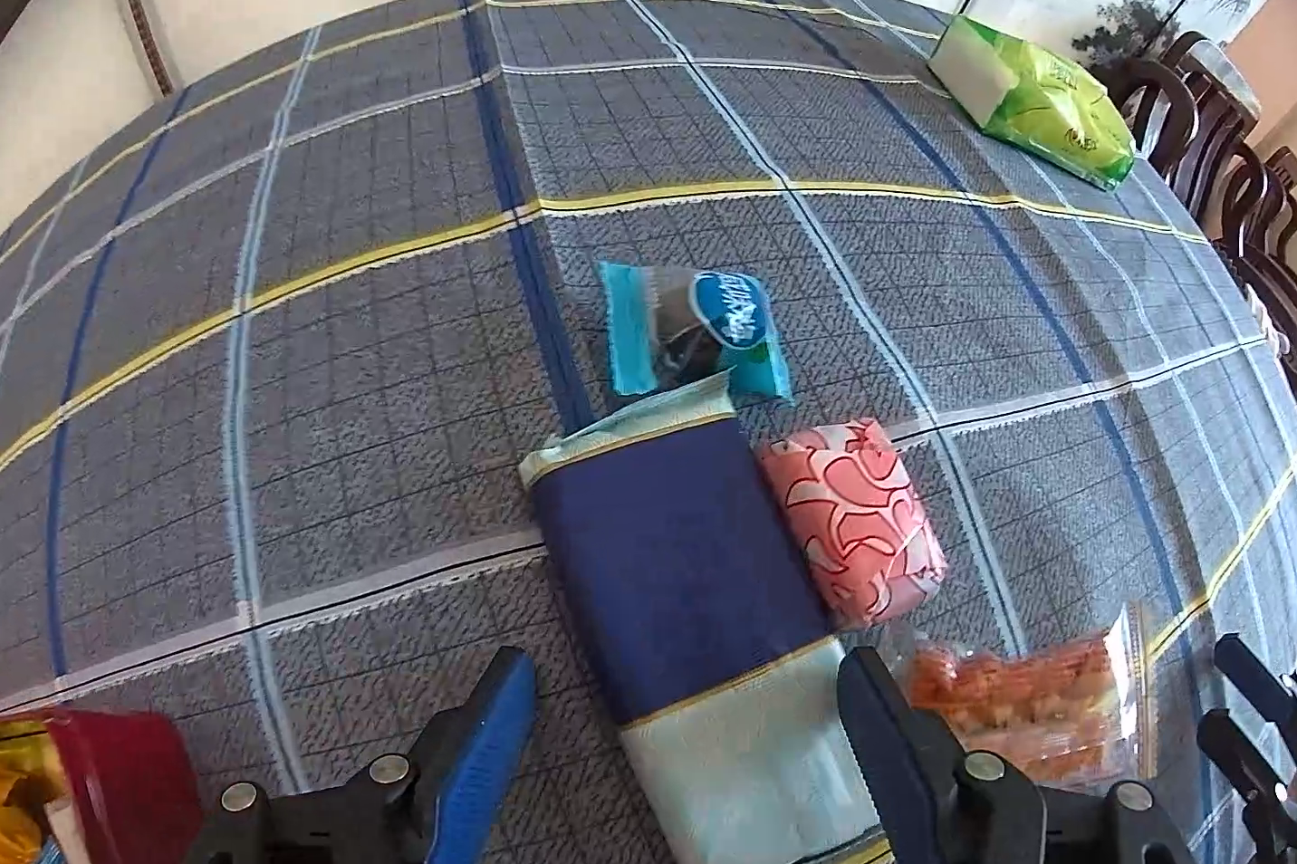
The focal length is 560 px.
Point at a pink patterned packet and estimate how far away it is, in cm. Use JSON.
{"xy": [851, 517], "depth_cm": 12.5}
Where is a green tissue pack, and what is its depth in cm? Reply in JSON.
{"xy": [1039, 97], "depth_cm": 20.9}
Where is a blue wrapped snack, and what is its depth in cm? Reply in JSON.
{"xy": [695, 331], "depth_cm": 13.6}
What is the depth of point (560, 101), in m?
0.187
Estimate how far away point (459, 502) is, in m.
0.134
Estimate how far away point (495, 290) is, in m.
0.155
